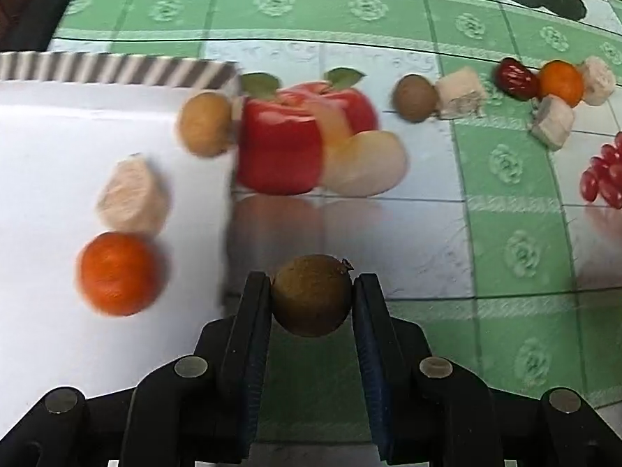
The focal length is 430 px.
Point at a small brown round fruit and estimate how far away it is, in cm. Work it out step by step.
Position in the image: (311, 293)
Edges: (311, 254), (311, 338)
Size in pixels = 338 - 254 = 84 px
Physical size ≈ 2.3 cm
Distance = focal length * physical size / size in pixels = 430 * 2.3 / 84 = 11.8 cm
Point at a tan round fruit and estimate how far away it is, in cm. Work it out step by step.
Position in the image: (204, 124)
Edges: (204, 91), (204, 157)
Size in pixels = 157 - 91 = 66 px
Physical size ≈ 2.9 cm
Distance = focal length * physical size / size in pixels = 430 * 2.9 / 66 = 18.9 cm
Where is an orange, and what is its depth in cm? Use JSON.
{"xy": [561, 82], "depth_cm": 21.1}
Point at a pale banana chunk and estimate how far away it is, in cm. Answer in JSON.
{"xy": [133, 187], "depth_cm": 16.6}
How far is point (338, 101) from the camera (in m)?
0.22
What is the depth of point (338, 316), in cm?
11.2
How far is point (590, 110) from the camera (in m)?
0.23
